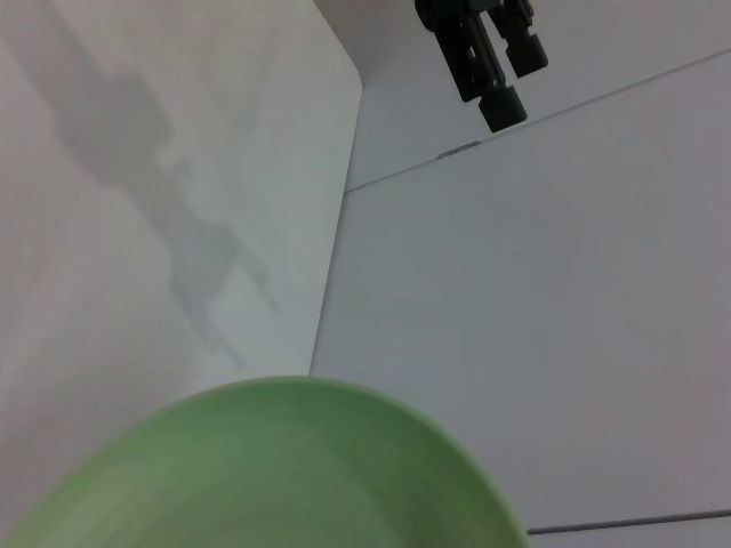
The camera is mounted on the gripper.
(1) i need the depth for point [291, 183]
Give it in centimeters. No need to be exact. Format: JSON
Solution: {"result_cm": 69}
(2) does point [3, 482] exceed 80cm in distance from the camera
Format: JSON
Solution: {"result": false}
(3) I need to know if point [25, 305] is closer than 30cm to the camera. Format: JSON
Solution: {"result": false}
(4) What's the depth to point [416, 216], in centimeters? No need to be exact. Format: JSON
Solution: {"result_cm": 69}
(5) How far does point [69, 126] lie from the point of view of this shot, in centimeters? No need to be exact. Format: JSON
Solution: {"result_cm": 46}
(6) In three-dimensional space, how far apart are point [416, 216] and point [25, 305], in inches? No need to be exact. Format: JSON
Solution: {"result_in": 15}
